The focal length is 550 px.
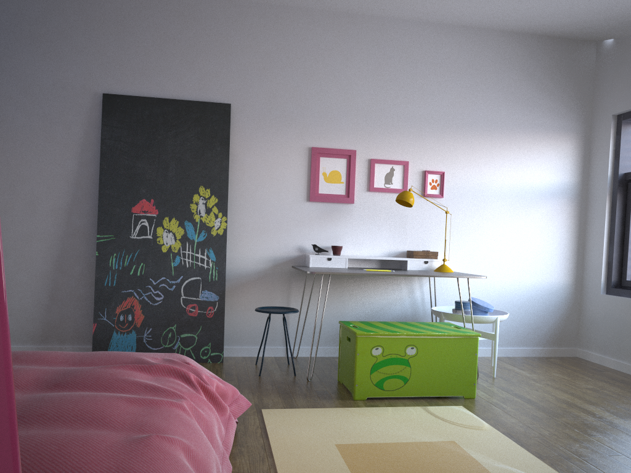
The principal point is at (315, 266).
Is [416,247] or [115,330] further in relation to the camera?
[416,247]

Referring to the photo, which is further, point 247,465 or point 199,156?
point 199,156

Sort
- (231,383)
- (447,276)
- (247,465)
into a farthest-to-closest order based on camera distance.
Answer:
(447,276) → (231,383) → (247,465)

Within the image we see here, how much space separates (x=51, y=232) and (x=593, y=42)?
4846 mm

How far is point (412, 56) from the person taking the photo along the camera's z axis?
14.9 feet

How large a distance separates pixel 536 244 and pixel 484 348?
3.39 ft

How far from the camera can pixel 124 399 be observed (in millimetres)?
1652

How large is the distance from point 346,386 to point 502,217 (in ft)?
7.36

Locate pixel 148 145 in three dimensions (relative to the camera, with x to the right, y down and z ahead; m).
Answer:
(-1.27, -0.93, 4.16)

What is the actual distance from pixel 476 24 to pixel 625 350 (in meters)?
2.92

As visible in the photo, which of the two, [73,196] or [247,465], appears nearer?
[247,465]

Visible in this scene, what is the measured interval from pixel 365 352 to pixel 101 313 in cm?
203

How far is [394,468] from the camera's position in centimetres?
231

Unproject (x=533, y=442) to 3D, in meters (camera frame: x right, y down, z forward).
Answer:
(1.09, 0.88, 2.72)

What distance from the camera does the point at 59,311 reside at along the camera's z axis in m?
4.17

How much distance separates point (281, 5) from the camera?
434 centimetres

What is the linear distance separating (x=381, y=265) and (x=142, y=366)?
2866 millimetres

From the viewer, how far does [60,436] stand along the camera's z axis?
52.0 inches

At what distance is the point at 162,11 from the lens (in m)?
4.19

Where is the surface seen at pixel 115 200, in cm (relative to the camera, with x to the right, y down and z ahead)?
(-150, -50, 410)

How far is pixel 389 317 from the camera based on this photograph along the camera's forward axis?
4.64 meters

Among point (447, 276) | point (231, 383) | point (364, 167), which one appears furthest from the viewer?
point (364, 167)

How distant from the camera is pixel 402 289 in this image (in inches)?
183
